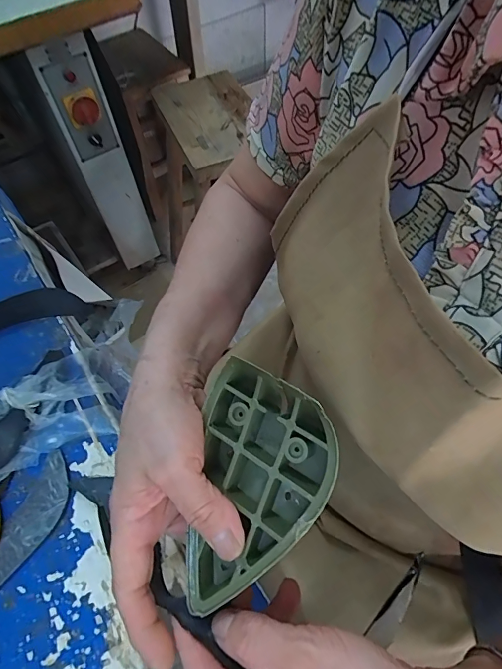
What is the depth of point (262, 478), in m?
0.208
